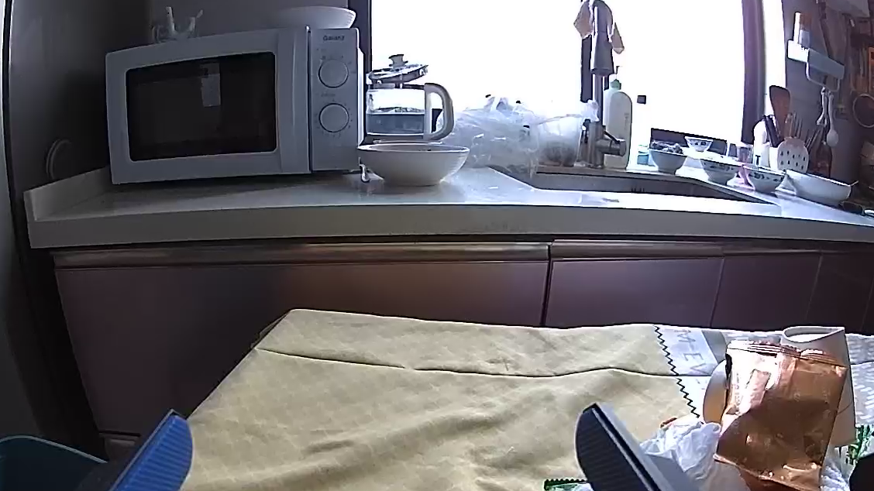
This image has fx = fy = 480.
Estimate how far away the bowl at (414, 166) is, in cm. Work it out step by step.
Physical size ~ 15.6 cm
Edge pixels: (363, 162), (461, 166)
Size in the image = sqrt((461 - 363)**2 + (166 - 162)**2) = 98 px
Depth = focal length * physical size / size in the image = 480 * 15.6 / 98 = 76.4 cm
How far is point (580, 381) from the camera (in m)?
0.34
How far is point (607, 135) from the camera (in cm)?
104.3
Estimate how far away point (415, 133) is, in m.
1.05
